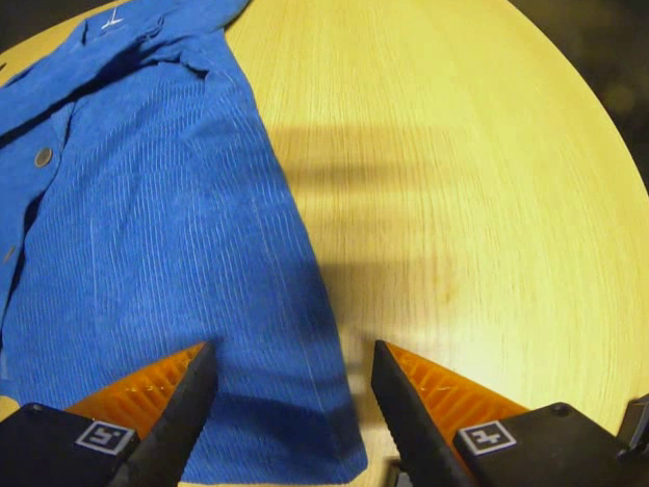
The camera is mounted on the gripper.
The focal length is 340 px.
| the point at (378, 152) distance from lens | 0.201 metres |
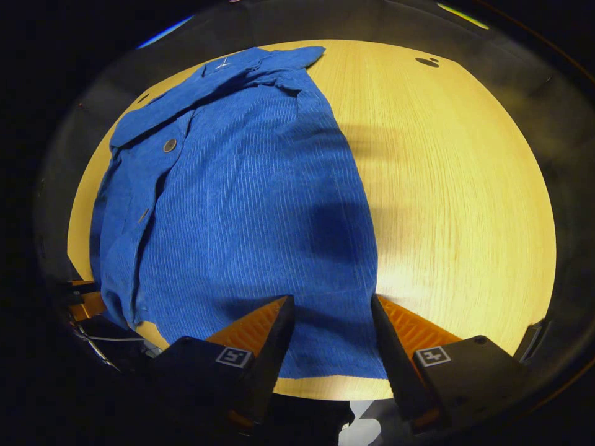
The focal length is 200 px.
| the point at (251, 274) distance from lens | 0.140 metres |
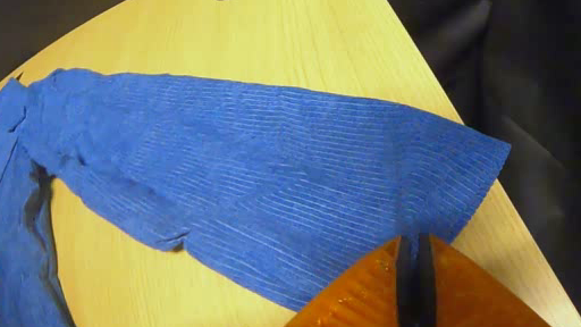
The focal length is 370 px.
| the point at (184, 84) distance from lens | 0.264 metres |
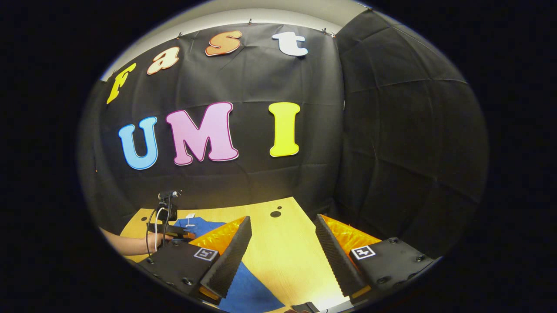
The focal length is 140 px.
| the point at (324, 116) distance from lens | 0.677 metres |
